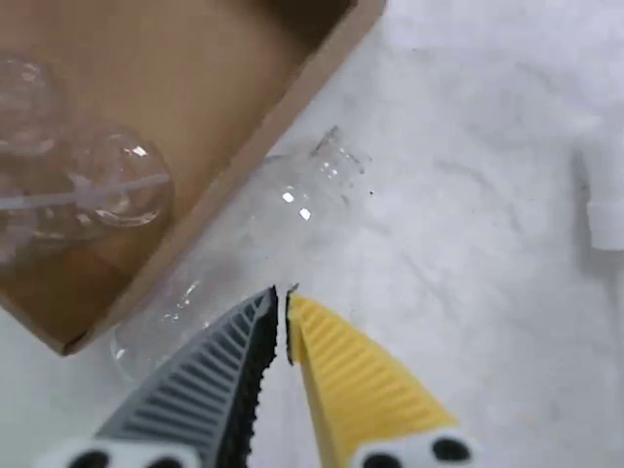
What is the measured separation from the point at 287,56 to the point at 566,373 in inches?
6.54

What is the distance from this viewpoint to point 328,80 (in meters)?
0.166

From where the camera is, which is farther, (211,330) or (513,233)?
(513,233)

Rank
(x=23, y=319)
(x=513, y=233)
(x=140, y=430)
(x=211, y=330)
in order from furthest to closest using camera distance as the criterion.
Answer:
(x=513, y=233) → (x=23, y=319) → (x=211, y=330) → (x=140, y=430)

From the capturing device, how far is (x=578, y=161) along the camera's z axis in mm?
165

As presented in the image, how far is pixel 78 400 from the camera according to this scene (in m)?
0.199

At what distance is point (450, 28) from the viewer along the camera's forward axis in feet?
0.529

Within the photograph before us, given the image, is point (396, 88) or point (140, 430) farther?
point (396, 88)

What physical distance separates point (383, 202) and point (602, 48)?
95 millimetres

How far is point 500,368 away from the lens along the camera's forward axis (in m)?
0.179

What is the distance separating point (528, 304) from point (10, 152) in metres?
0.215

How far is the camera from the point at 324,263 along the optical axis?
0.589 ft

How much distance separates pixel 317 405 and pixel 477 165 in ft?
0.373

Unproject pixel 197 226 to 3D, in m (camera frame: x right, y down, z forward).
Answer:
(-0.044, -0.003, 0.168)

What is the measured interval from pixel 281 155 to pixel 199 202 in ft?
0.156

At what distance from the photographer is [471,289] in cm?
17.6

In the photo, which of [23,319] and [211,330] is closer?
[211,330]

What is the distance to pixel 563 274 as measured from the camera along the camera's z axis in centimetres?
17.2

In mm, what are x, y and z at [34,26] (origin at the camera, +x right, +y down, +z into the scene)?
(-108, -81, 170)

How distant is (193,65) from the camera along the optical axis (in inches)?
6.61

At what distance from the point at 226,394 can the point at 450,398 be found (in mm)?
124

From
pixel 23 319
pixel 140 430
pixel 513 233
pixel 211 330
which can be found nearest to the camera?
pixel 140 430

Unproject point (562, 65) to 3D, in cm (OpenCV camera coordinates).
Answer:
(9.1, -6.2, 16.0)
